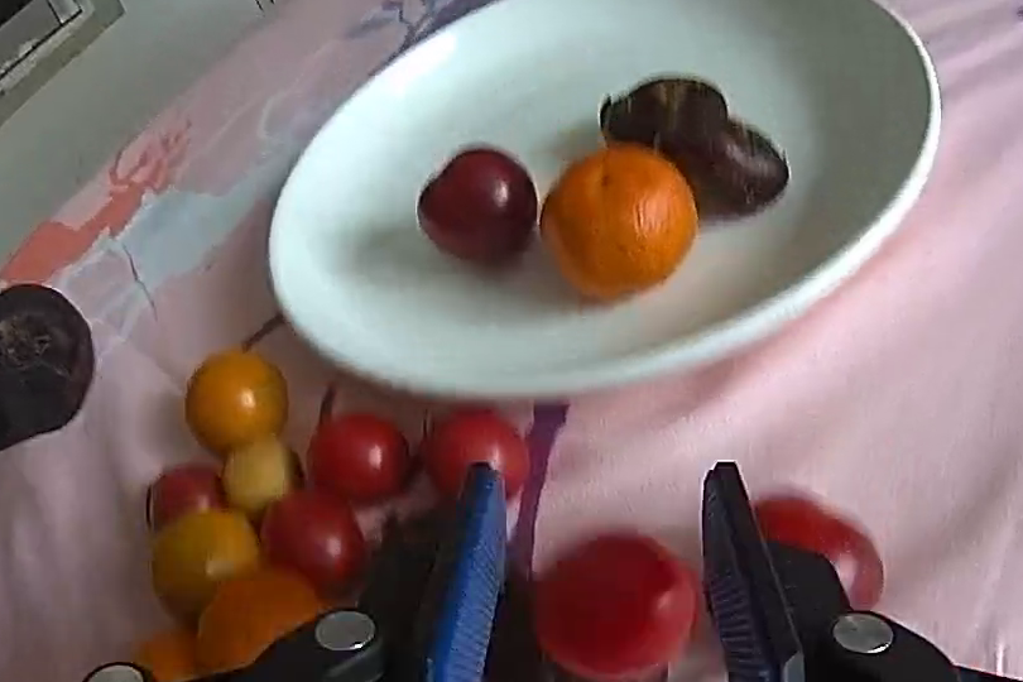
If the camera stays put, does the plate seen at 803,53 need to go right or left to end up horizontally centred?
left
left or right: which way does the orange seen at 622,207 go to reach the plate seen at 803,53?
right
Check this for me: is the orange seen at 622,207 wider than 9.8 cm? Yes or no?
No.
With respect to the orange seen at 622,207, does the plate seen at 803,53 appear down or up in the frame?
up
